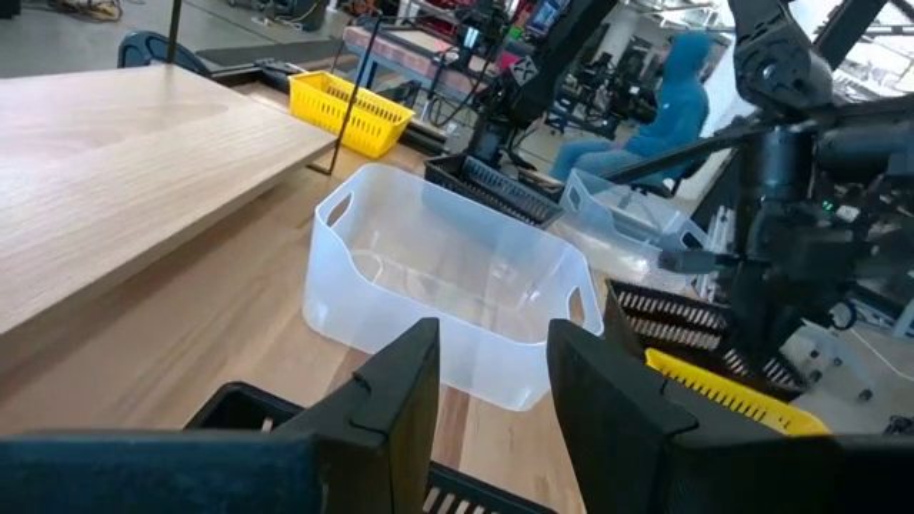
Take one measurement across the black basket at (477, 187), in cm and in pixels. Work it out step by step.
Physical size ≈ 17.9 cm
Edges: (428, 160), (557, 215)
Apparent size = √((557 - 428)² + (215 - 160)²) = 140 px
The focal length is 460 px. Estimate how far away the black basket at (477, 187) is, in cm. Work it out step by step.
Distance from the camera = focal length × physical size / apparent size = 460 × 17.9 / 140 = 58.8 cm
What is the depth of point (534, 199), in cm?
59.9
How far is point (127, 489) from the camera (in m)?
0.034
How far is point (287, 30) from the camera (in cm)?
448.1
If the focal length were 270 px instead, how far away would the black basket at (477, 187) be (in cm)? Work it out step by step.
Distance from the camera = focal length × physical size / apparent size = 270 × 17.9 / 140 = 34.5 cm
